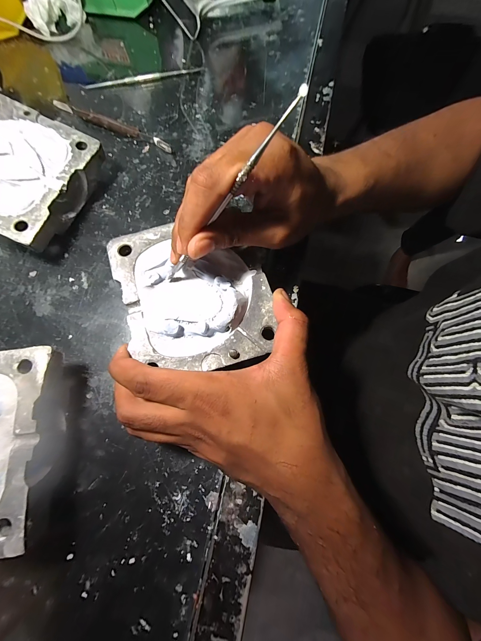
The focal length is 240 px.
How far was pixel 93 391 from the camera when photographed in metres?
0.210

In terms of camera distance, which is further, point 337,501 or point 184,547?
point 184,547

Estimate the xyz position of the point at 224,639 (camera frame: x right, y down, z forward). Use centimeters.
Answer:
(-1.1, 21.4, 16.1)

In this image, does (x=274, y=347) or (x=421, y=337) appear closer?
(x=274, y=347)

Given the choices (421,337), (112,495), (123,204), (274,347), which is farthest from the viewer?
(123,204)

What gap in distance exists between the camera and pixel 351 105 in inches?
59.03

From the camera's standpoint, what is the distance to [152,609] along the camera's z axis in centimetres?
16.7

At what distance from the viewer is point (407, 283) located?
1087mm

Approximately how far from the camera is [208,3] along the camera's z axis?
1.085ft

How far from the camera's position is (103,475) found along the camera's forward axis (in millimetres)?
190

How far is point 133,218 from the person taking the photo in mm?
260

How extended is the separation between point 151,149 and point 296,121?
0.178 meters

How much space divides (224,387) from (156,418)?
4.8 cm

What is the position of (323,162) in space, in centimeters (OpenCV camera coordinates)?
(7.0, -13.2, 20.2)

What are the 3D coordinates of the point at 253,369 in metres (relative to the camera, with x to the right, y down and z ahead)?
(0.009, 0.032, 0.157)

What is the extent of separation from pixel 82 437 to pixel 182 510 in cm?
10.0

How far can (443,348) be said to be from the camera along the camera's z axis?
0.659ft

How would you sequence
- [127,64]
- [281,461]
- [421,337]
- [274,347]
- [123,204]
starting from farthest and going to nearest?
[127,64]
[123,204]
[421,337]
[274,347]
[281,461]

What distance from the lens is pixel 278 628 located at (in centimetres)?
92.0

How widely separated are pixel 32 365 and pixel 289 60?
46.3 cm

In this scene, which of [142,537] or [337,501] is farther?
[142,537]

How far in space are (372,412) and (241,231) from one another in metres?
0.239

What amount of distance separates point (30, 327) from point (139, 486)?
0.176m
